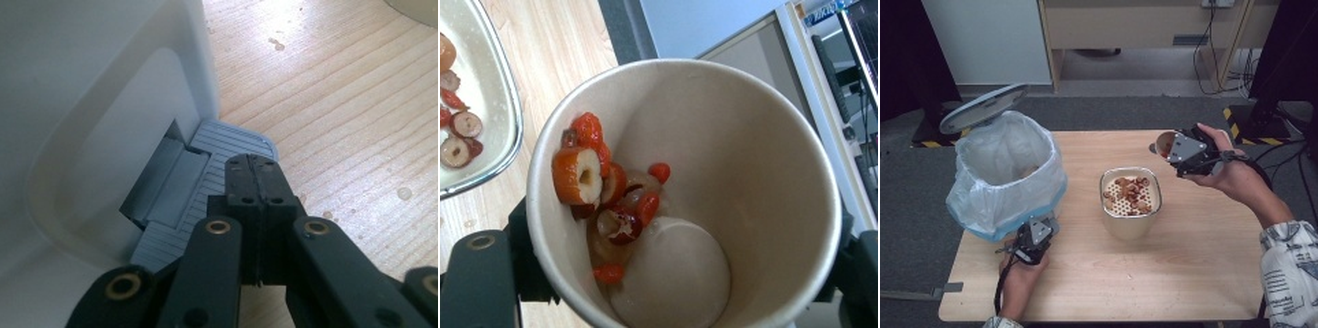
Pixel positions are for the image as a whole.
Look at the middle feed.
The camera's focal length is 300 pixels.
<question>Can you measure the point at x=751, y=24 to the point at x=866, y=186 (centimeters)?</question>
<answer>84</answer>
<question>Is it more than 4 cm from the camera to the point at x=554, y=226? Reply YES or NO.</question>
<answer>YES.</answer>
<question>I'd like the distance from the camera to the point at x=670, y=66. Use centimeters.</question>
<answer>9</answer>
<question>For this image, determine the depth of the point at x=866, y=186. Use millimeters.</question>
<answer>1273</answer>
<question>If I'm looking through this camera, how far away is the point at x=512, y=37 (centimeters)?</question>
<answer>33</answer>
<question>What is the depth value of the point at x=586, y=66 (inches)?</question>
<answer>16</answer>
